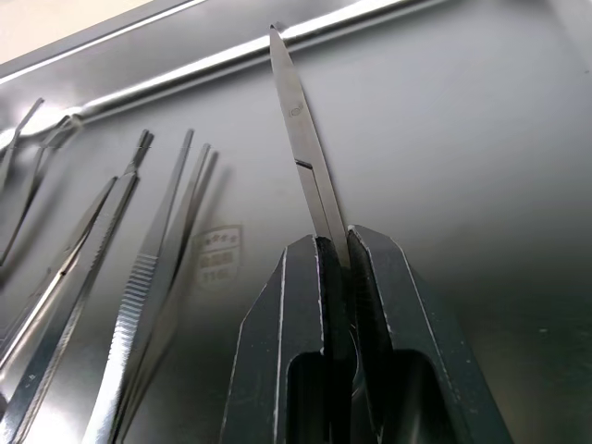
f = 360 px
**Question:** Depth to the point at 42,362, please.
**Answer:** 10.6 centimeters

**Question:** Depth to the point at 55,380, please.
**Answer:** 10.3 centimeters

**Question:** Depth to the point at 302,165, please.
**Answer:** 11.8 centimeters

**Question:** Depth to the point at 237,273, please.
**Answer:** 11.0 centimeters

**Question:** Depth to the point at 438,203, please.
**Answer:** 10.5 centimeters

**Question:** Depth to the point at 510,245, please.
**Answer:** 9.4 centimeters

